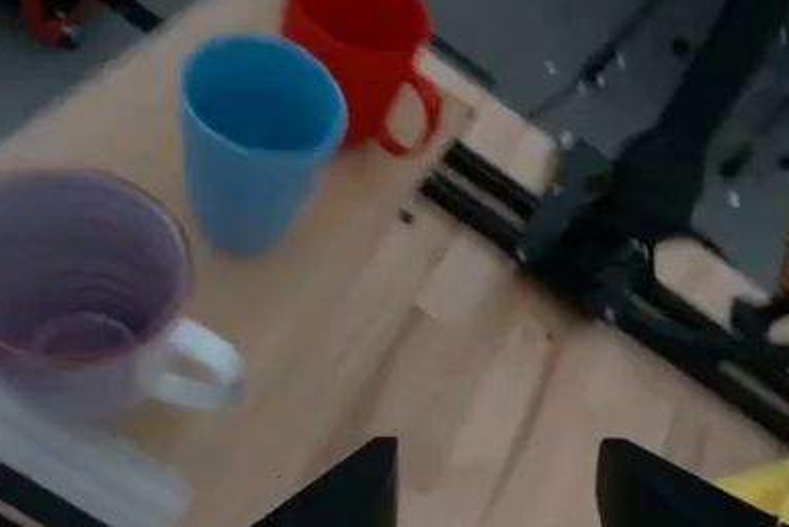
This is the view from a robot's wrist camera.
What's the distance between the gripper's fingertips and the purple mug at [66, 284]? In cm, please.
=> That's about 23.7 centimeters.
